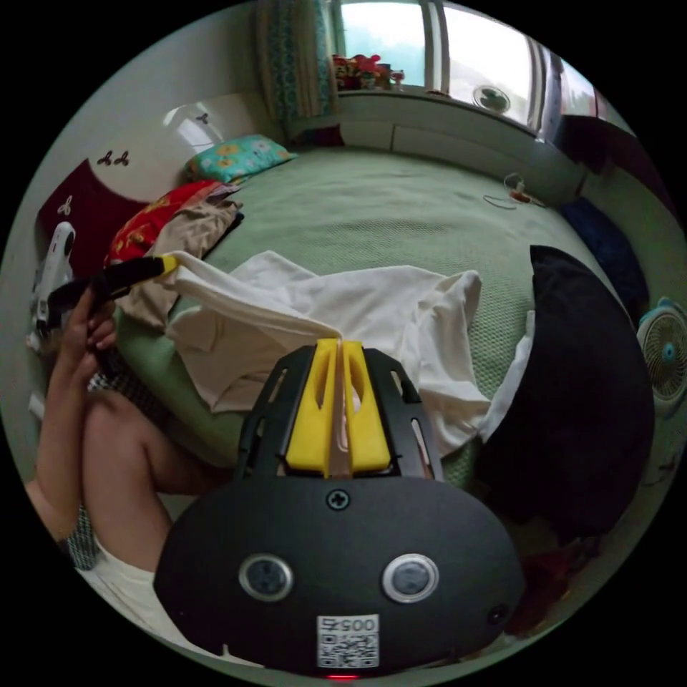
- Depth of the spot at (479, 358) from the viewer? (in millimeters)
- About 228 mm
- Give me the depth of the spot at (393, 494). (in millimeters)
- About 46 mm
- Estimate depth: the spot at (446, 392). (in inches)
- About 7.2 in
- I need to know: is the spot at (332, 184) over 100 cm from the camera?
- No
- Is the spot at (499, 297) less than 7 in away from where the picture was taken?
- No
